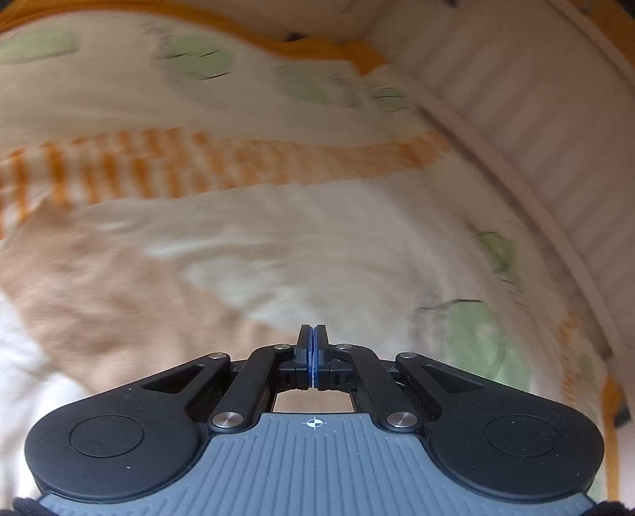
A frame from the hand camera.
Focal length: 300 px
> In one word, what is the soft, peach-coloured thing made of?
Fabric
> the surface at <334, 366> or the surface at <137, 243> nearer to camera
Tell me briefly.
Going with the surface at <334, 366>.
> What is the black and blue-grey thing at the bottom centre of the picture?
A gripper
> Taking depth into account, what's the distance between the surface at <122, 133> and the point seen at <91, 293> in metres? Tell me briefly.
Straight line: 0.174 metres.
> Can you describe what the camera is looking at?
A gripper is held over pale bedding with orange stripes, orange edging and green leaf-like patches. A peach-coloured piece of cloth lies on the left, and a pale ribbed surface curves along the upper right. Nothing is clearly held between the gripper's fingers.
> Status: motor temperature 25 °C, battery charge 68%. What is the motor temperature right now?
The motor temperature is 25 °C.
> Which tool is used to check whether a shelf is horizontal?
A spirit level
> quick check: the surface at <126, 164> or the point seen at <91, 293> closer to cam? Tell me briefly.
The nearer one is the point seen at <91, 293>.
